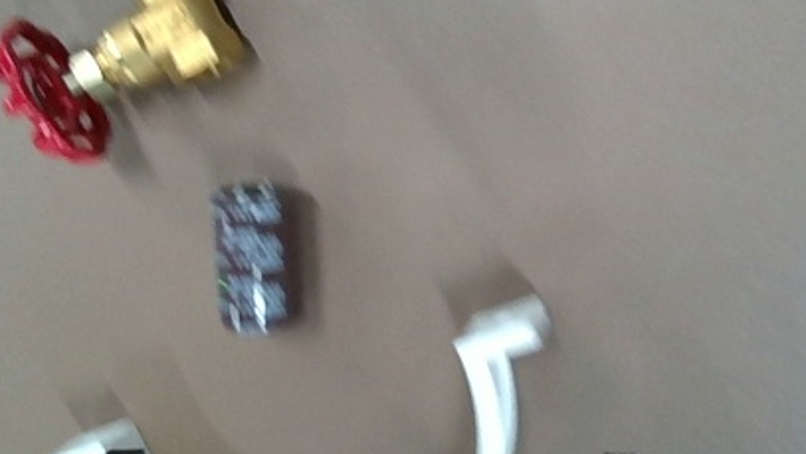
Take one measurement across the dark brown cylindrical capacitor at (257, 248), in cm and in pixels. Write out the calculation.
True span ≈ 4.9 cm
Endpoints: (252, 183), (264, 332)
Span in pixels = √((264 - 252)² + (332 - 183)²) = 149 px
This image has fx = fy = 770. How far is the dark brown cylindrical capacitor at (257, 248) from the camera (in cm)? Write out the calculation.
Distance from the camera = focal length × true span / span in pixels = 770 × 4.9 / 149 = 25.3 cm
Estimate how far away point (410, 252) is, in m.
0.266
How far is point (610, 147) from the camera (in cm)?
24.2
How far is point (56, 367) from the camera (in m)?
0.315
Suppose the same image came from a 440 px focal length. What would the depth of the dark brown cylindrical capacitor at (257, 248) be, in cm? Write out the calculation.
Distance from the camera = focal length × true span / span in pixels = 440 × 4.9 / 149 = 14.5 cm
